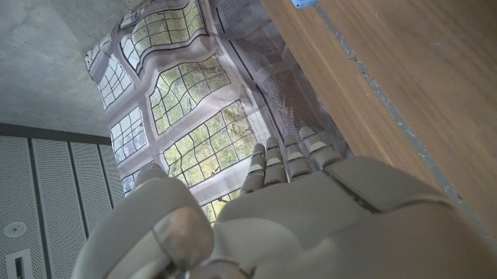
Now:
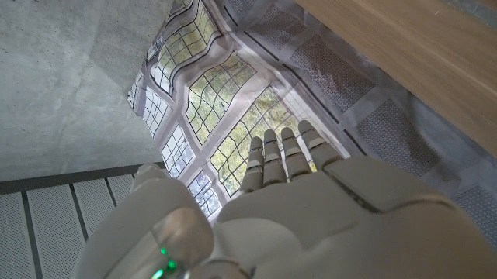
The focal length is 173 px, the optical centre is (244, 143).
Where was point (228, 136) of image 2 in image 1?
[188, 135]
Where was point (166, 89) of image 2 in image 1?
[134, 65]
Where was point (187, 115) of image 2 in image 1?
[151, 99]
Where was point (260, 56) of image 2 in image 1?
[238, 69]
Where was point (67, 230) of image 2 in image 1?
out of view
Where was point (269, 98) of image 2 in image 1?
[235, 111]
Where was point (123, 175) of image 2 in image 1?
[55, 141]
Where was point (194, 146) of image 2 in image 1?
[150, 133]
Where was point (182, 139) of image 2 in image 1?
[138, 123]
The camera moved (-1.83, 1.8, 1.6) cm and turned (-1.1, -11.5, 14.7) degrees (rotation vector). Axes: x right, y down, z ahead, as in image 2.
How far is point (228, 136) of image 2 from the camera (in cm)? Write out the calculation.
In image 1: (188, 135)
Lens distortion: small
Corrected for the turn = (188, 135) rotated by (1.1, 11.5, -14.7) degrees = (224, 142)
Parallax in y = 142 − 136 = 6 px, too small to triangulate
Depth by eye ≈ 60.7 cm
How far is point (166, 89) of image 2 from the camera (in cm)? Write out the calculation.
In image 1: (134, 65)
Lens distortion: small, but non-square pixels can throw off triangulation
Depth by eye ≈ 76.6 cm
